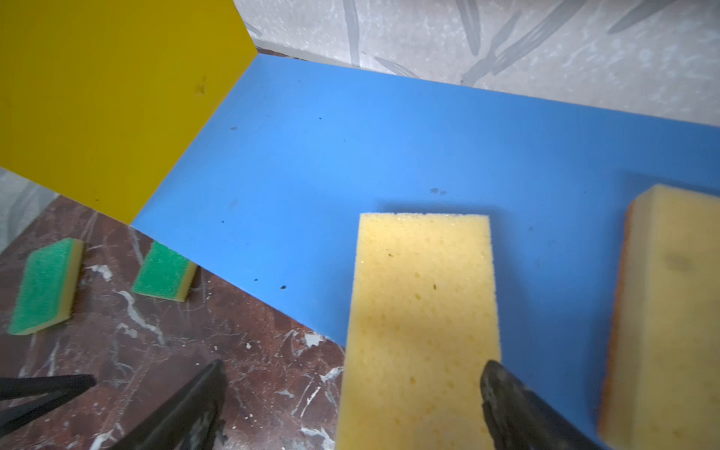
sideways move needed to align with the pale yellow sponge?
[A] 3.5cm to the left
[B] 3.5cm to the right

B

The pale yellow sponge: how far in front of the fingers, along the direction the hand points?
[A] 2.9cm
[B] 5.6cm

A

